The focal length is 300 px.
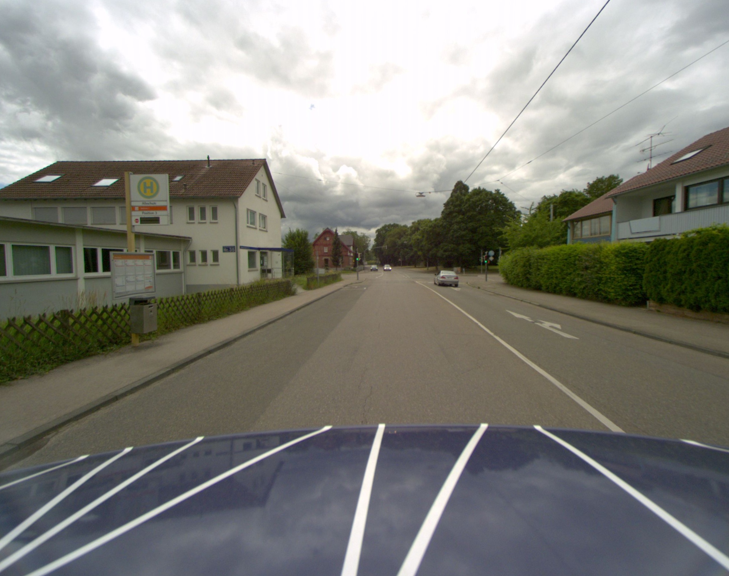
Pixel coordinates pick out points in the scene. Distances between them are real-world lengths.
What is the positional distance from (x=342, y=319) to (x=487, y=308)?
640cm

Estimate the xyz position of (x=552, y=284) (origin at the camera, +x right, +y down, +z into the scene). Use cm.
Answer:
(1080, -21, 1670)

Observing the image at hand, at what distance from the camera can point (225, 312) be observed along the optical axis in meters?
10.4

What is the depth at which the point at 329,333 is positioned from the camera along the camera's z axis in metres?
8.06

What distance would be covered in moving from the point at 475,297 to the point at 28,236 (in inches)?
811

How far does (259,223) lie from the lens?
25308 millimetres

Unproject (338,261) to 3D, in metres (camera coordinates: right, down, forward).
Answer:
(-5.80, -6.23, 69.98)

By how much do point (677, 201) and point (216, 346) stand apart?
2231 cm

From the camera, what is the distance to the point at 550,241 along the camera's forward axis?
29.8 metres

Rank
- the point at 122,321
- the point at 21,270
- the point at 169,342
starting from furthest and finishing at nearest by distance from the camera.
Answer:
the point at 21,270 > the point at 169,342 > the point at 122,321

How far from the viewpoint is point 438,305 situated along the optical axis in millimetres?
12975

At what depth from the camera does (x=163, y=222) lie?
20.1 feet

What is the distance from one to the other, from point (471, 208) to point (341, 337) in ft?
190

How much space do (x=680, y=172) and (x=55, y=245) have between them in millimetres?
30707

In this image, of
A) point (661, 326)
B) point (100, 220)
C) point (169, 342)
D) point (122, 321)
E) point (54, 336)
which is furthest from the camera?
point (100, 220)

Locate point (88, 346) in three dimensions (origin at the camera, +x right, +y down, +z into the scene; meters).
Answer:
(-5.05, 1.05, 5.96)

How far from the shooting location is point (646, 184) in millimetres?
16495

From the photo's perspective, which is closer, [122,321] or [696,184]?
[122,321]

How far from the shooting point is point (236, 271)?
22343 mm

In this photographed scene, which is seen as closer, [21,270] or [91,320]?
[91,320]

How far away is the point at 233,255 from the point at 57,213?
13.1m

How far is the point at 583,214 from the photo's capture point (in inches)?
947

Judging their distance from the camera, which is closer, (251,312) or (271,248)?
(251,312)
